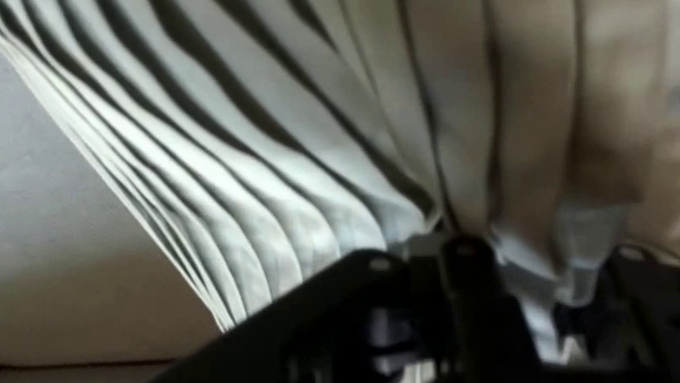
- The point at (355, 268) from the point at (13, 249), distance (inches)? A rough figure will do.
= 16
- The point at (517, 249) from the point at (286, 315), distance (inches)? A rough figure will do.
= 3
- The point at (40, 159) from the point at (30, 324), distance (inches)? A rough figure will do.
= 7
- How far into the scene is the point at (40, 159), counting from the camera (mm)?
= 393
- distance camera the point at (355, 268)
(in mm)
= 119
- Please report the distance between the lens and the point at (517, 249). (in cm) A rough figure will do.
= 16
